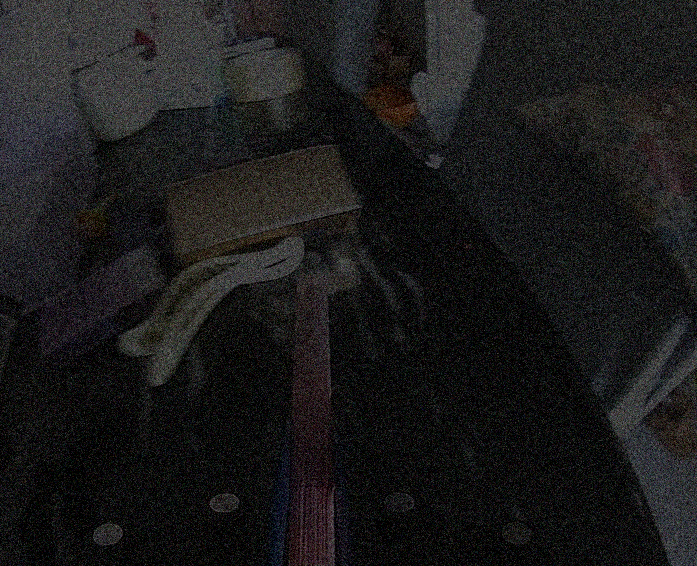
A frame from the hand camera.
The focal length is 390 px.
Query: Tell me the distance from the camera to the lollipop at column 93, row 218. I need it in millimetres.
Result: 257
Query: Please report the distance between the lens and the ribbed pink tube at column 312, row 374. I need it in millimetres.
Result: 130
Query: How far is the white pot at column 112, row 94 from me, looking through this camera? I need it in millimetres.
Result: 370
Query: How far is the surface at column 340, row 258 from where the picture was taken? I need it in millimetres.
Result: 225
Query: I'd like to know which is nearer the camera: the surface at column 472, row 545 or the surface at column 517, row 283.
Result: surface at column 472, row 545
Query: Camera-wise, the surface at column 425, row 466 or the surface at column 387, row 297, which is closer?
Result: surface at column 425, row 466
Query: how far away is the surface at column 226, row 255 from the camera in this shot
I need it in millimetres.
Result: 203
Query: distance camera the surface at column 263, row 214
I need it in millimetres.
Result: 196
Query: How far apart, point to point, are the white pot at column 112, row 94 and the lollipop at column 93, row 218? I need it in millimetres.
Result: 233
